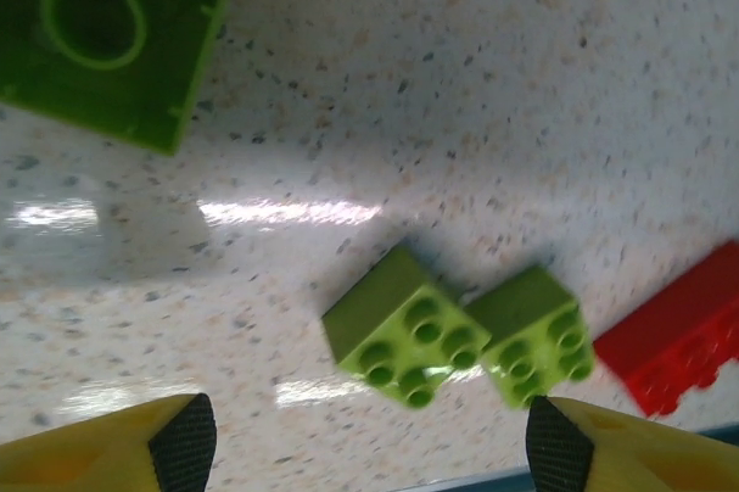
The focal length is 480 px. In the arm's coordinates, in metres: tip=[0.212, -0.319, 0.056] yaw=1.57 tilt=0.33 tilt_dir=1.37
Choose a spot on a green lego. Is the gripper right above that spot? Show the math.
Green lego: at (397, 334)
Going straight down, the gripper lands at: (319, 293)
Error right in the image ≈ 0.015 m
Error up in the image ≈ -0.003 m
Image right, in the arm's axes = (cos(yaw), sin(yaw)) = (cos(1.57), sin(1.57)) = (0.001, 1.000)
Image up, in the arm's axes = (-sin(yaw), cos(yaw)) = (-1.000, 0.001)
Move = error right × image right + error up × image up = 0.015 × (0.001, 1.000) + (-0.003) × (-1.000, 0.001) = (0.003, 0.015) m
Goal = tip + move = (0.212, -0.319) + (0.003, 0.015) = (0.215, -0.304) m
Length of the move = √(0.003² + 0.015²) = 0.015 m
Lined up (within 0.02 m)? 0.015 < 0.02, so yes
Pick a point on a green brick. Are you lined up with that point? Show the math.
Green brick: at (538, 348)
Going straight down, the gripper lands at: (319, 293)
Error right in the image ≈ 0.058 m
Error up in the image ≈ -0.019 m
Image right, in the arm's axes = (cos(yaw), sin(yaw)) = (cos(1.57), sin(1.57)) = (0.001, 1.000)
Image up, in the arm's axes = (-sin(yaw), cos(yaw)) = (-1.000, 0.001)
Move = error right × image right + error up × image up = 0.058 × (0.001, 1.000) + (-0.019) × (-1.000, 0.001) = (0.019, 0.058) m
Goal = tip + move = (0.212, -0.319) + (0.019, 0.058) = (0.231, -0.261) m
Length of the move = √(0.019² + 0.058²) = 0.061 m
Lined up (within 0.02 m)? 0.061 ≥ 0.02, so no
